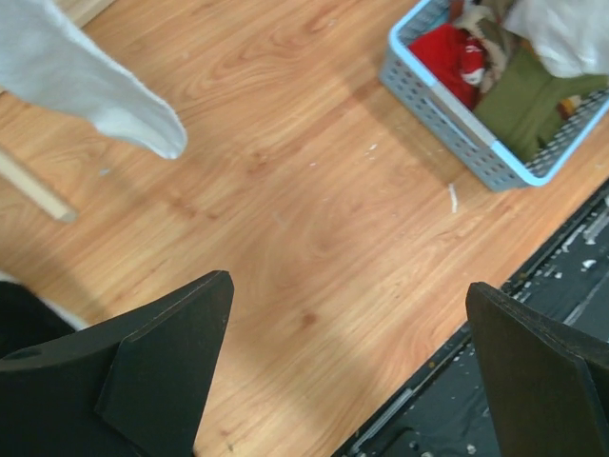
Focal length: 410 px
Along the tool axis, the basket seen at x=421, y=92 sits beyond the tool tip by 30.1 cm.
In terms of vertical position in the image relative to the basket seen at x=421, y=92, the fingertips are further down.
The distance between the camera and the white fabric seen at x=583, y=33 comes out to 31.5 cm.
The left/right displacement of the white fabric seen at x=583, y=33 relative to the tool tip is 17.8 cm to the right.
